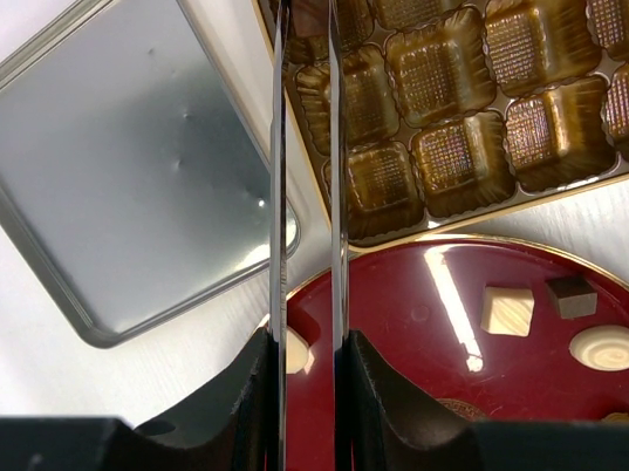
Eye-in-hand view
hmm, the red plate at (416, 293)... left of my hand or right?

right

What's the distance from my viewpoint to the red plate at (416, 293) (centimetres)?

28.5

